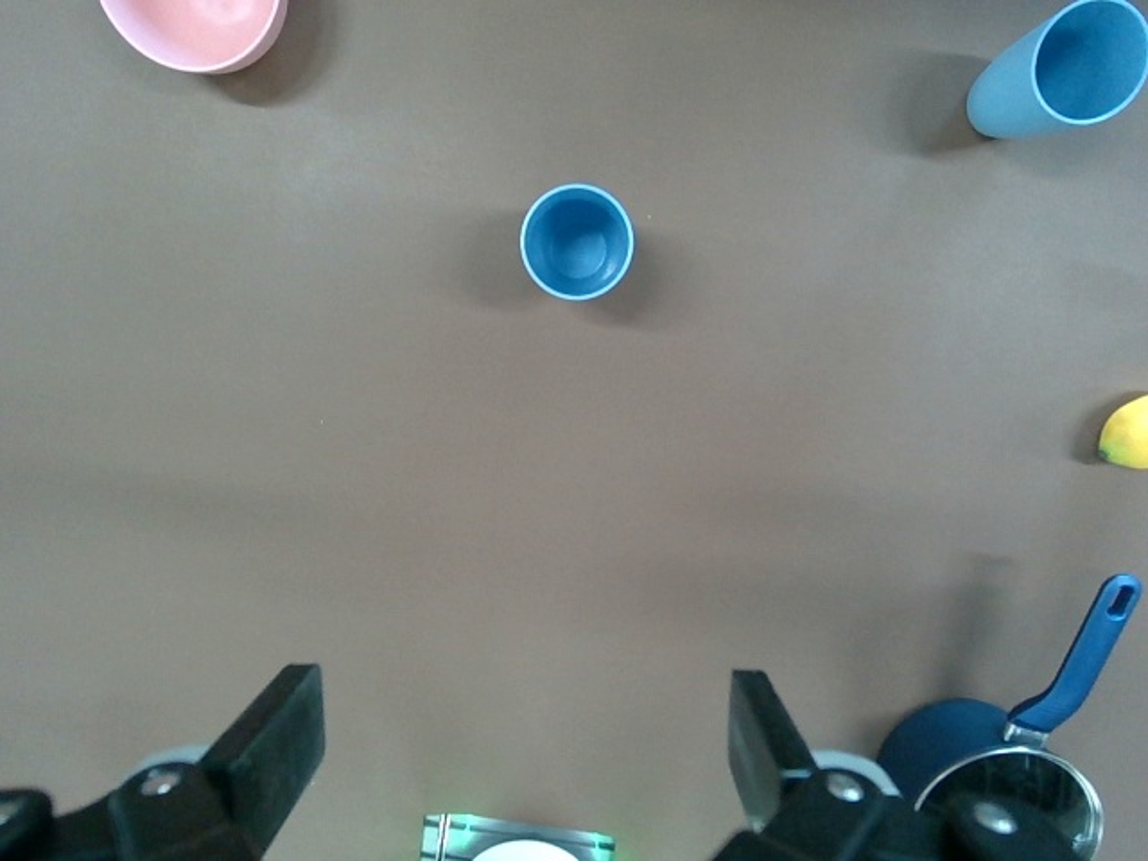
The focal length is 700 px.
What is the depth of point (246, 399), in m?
0.615
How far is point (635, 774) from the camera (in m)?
0.698
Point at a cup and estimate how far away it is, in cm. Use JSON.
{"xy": [1073, 72], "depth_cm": 51.3}
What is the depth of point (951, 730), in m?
0.637
